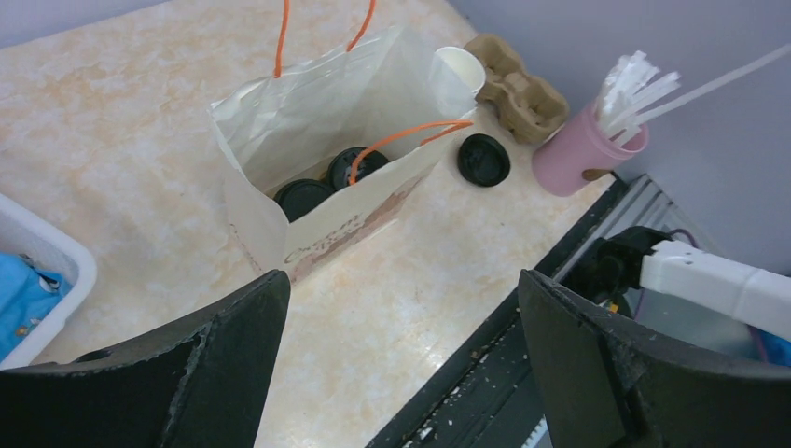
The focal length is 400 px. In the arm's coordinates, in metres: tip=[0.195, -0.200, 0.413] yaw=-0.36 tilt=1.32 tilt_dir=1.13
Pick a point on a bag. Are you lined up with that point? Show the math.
Bag: pixel (364, 95)
Going straight down, the gripper lands at: (311, 371)
Offset right in the image ≈ 0.017 m
Offset up in the image ≈ 0.283 m
Image right, in the arm's axes = (cos(yaw), sin(yaw)) = (cos(-0.36), sin(-0.36)) = (0.936, -0.352)
Image up, in the arm's axes = (-sin(yaw), cos(yaw)) = (0.352, 0.936)
Move = offset right * image right + offset up * image up = 0.017 * (0.936, -0.352) + 0.283 * (0.352, 0.936) = (0.116, 0.259) m
Goal = tip + move = (0.195, -0.200) + (0.116, 0.259) = (0.311, 0.059) m
Distance to move = sqrt(0.116^2 + 0.259^2) = 0.284 m
Lined up (within 0.02 m)? 0.284 >= 0.02, so no
